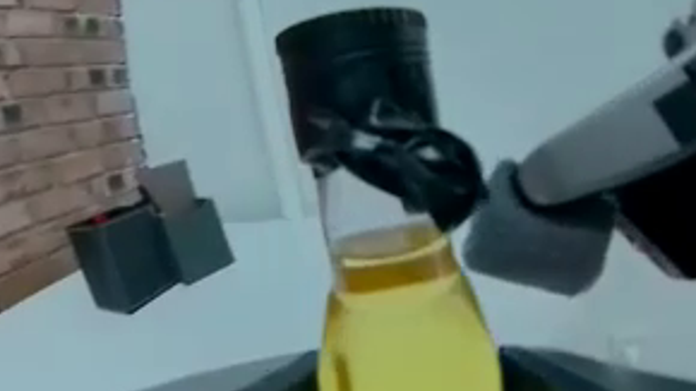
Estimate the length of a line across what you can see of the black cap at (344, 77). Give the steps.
Actual span ≈ 3.3 cm
Endpoints: (289, 90), (427, 59)
Apparent span = √((427 − 289)² + (90 − 59)²) = 141 px
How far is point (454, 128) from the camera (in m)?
0.58
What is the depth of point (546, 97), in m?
0.54
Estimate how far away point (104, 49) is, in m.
0.65
